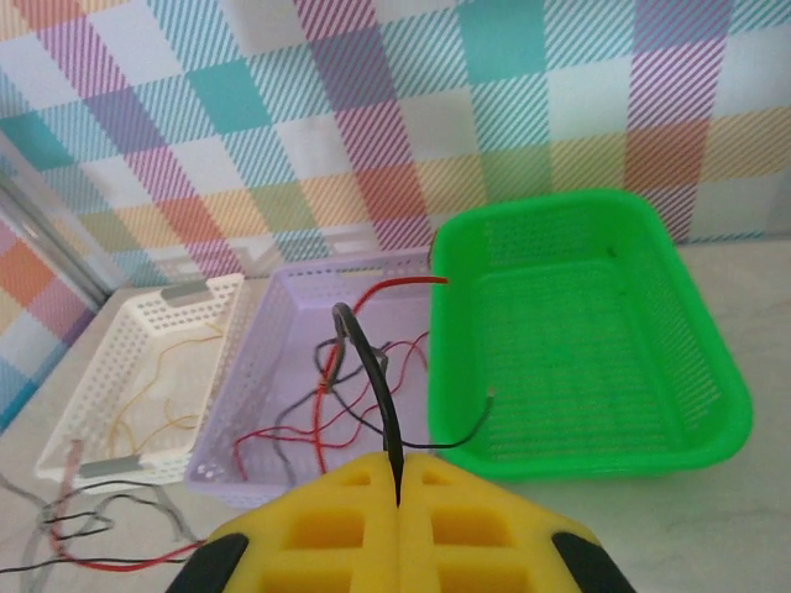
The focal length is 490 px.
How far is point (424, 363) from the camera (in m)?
0.614
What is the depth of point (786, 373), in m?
0.489
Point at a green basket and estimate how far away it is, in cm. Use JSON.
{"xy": [570, 315], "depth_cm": 60.4}
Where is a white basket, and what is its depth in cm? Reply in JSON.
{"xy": [161, 358], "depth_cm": 75.5}
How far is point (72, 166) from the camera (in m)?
0.759
